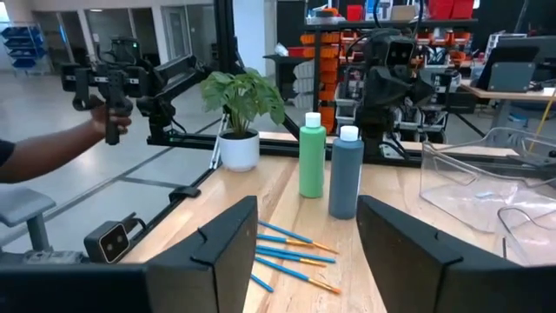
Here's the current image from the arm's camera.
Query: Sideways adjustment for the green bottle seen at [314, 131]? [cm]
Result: 5.1 to the right
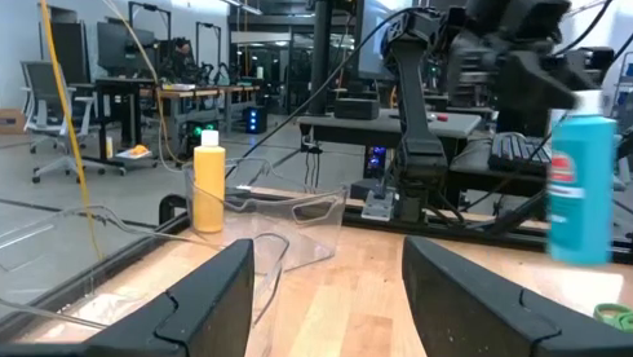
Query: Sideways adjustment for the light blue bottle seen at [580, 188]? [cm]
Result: 25.8 to the right
